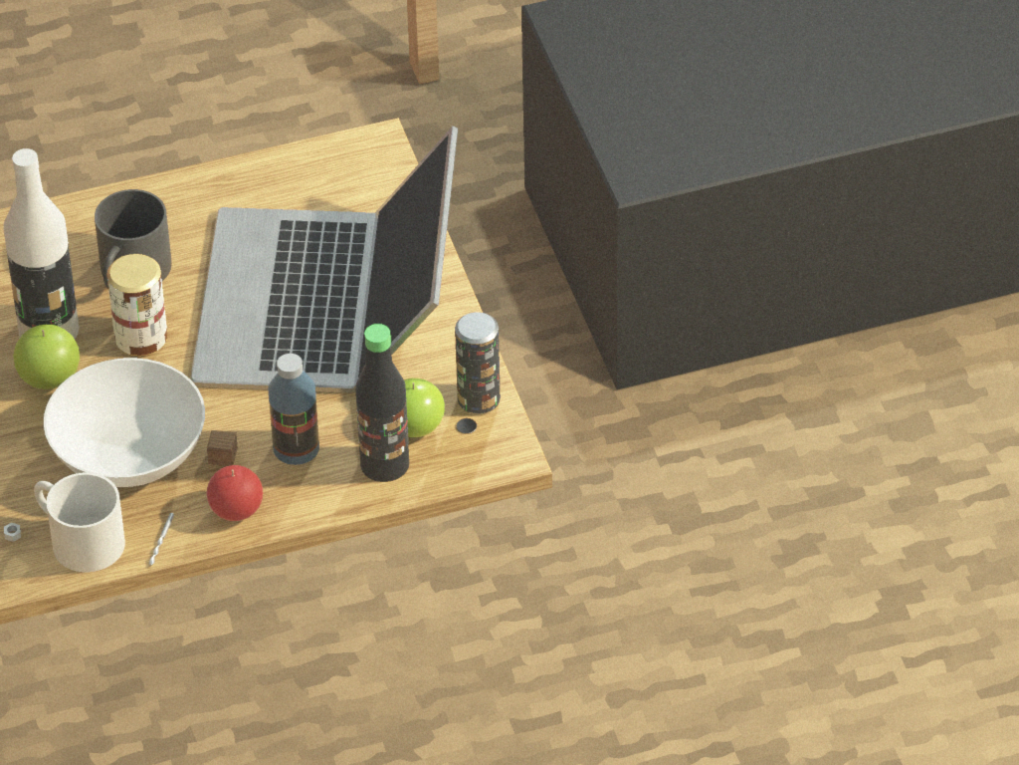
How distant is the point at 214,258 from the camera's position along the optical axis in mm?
5411

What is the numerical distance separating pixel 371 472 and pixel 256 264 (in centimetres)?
38.9

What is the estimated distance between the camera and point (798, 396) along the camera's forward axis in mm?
6410

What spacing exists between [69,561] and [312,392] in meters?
0.355

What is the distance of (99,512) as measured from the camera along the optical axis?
5.119 m

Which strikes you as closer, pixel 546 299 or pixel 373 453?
pixel 373 453

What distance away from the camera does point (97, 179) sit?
6752 mm

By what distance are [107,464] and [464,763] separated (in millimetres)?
974

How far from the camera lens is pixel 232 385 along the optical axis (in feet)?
17.283

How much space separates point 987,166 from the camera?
6319 mm

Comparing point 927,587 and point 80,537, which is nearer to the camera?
point 80,537

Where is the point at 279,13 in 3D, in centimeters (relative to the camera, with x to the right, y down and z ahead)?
(-38.0, -60.8, 701.2)

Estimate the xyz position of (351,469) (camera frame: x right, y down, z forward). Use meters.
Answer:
(-0.192, 0.106, 5.179)

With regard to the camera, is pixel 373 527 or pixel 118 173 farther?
pixel 118 173

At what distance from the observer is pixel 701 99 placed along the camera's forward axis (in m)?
6.286

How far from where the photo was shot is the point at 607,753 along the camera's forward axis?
5.955m

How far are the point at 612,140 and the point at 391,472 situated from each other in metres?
1.207
